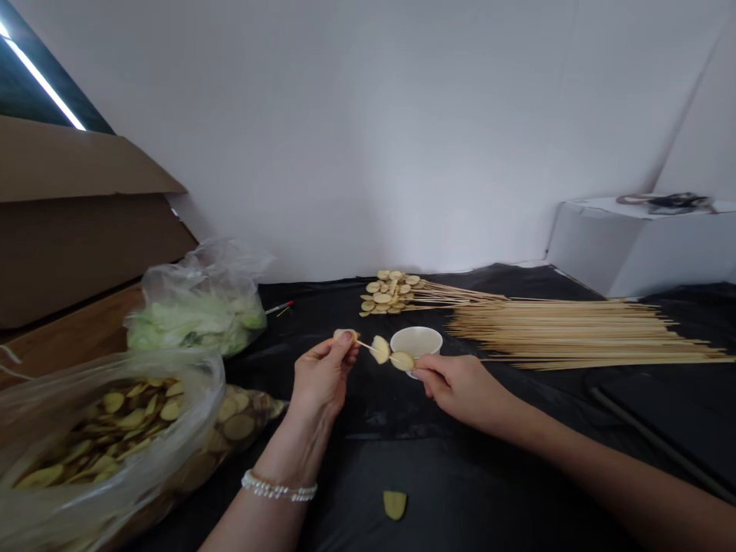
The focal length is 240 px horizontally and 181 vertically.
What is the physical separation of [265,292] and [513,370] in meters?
0.679

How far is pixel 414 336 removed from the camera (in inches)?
13.65

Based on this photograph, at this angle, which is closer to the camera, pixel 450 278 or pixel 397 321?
pixel 397 321

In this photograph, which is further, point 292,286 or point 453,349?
point 292,286

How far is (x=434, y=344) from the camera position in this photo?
0.327 m

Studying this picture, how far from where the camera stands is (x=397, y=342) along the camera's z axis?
34.2cm

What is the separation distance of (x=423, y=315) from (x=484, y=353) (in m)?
0.161

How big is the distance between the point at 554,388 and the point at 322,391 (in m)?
0.301

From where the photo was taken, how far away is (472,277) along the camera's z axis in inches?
24.55

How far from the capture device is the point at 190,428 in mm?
237

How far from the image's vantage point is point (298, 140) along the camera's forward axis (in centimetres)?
61.6

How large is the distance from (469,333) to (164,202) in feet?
2.428

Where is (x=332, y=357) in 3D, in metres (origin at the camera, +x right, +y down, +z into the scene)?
(-0.042, 0.130, 0.291)

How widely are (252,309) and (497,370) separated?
1.511 feet

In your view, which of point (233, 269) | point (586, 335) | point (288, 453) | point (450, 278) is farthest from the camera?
point (450, 278)

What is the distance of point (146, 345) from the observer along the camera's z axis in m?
0.384

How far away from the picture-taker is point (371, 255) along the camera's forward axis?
27.00 inches

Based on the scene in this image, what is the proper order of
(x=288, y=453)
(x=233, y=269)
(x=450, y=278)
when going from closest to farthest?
(x=288, y=453) < (x=233, y=269) < (x=450, y=278)

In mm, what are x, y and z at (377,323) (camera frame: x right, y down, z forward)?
(21, 135, 511)

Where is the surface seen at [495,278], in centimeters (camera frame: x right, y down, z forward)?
(33.7, 1.0, 60.3)

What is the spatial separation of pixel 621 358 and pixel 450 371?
298 millimetres

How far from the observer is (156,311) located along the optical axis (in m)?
0.399
